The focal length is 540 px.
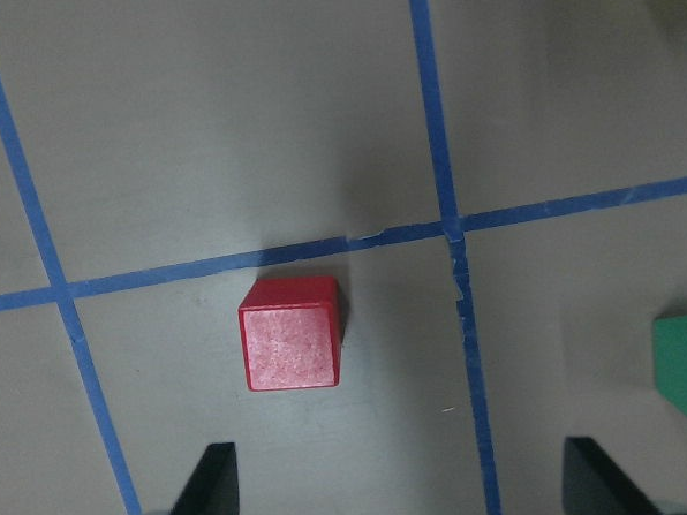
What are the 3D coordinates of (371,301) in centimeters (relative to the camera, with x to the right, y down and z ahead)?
(1.8, 2.8, 34.3)

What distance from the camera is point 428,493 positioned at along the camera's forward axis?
38.0cm

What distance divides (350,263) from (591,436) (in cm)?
20.4

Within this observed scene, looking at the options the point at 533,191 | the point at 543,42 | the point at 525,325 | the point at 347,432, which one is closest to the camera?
the point at 543,42

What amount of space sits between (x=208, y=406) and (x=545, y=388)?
0.746 ft

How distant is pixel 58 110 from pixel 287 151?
5.26 inches

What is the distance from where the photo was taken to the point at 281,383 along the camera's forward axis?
0.303 meters

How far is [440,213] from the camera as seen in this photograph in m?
0.326

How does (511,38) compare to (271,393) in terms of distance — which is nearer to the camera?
(511,38)

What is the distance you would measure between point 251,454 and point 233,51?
0.263 meters

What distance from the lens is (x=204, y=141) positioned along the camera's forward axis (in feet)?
1.046

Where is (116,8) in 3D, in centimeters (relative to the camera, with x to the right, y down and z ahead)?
(-12.4, -13.7, 29.9)

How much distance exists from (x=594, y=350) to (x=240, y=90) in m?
0.275

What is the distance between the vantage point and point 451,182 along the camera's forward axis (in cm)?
32.0

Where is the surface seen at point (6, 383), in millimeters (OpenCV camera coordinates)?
(-225, 84, 367)

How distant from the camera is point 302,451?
0.375 metres

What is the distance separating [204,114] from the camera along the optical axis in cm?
31.5

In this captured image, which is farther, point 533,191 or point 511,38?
point 533,191

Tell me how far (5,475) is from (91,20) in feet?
1.034

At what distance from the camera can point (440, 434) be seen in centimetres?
36.7

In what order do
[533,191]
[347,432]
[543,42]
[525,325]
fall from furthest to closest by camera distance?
[347,432]
[525,325]
[533,191]
[543,42]

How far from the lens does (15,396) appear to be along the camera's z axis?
1.213 ft

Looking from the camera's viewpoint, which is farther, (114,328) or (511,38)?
(114,328)
